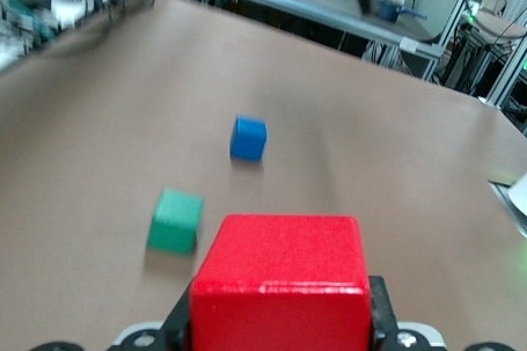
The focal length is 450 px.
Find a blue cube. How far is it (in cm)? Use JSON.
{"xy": [250, 133], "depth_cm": 72.4}
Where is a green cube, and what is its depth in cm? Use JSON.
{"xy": [176, 217], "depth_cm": 50.4}
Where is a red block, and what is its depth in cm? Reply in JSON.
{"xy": [279, 290], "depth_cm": 11.3}
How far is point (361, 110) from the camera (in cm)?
112.4
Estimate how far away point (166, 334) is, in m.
0.119
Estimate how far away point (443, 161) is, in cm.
101.5
